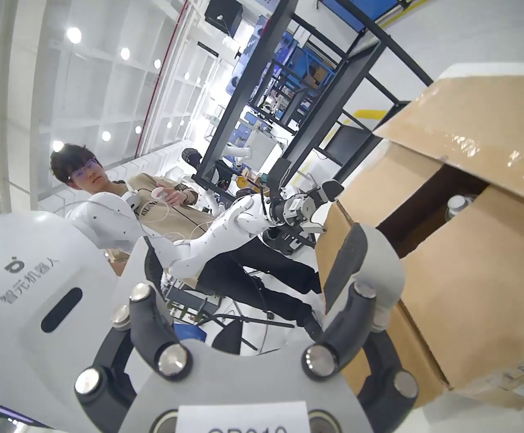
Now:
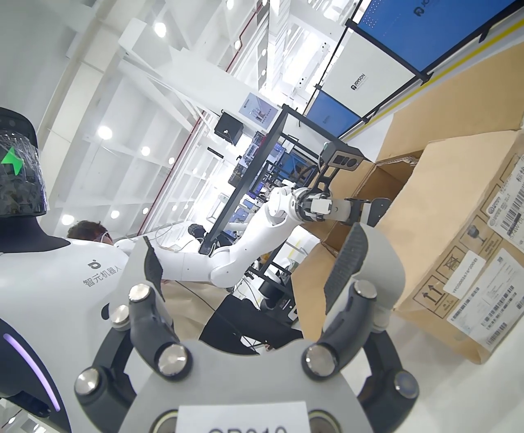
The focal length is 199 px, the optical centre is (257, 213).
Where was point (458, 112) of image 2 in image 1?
out of view
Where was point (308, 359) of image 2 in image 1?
on the gripper
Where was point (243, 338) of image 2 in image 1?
[245, 266]
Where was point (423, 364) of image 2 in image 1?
[451, 388]
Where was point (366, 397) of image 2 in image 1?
on the gripper
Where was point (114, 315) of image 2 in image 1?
on the gripper
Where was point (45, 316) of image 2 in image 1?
out of view
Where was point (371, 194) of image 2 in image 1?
hidden
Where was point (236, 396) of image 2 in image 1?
on the gripper
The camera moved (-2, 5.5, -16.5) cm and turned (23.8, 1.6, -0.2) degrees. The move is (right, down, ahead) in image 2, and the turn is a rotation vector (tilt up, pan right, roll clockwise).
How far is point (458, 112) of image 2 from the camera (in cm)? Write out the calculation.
In image 1: out of view, so can't triangulate
Depth by eye ≈ 25.2 cm
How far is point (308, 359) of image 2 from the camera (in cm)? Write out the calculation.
In image 1: it moves with the camera, so can't triangulate
Depth by eye ≈ 5.6 cm
